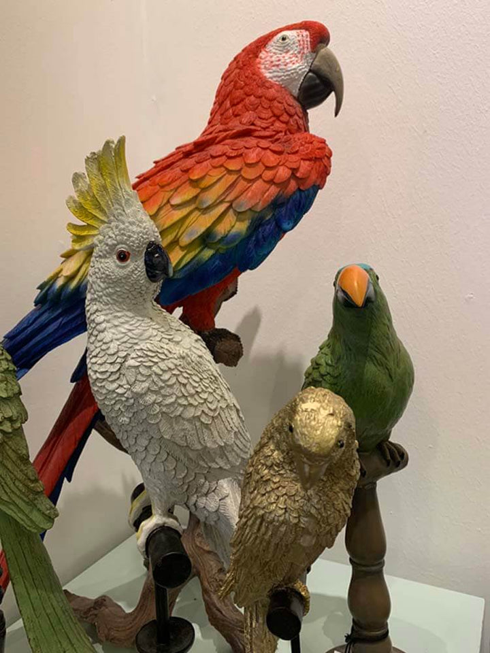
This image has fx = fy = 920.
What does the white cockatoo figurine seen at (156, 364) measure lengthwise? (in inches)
About 14 inches, I think.
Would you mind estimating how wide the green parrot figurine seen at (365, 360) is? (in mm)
I'd estimate 90 millimetres.
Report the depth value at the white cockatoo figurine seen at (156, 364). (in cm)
Somewhere near 74 centimetres.
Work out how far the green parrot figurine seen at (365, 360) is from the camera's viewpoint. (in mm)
About 798 millimetres from the camera.
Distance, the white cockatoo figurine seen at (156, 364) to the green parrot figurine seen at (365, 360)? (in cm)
Straight line: 19 centimetres.
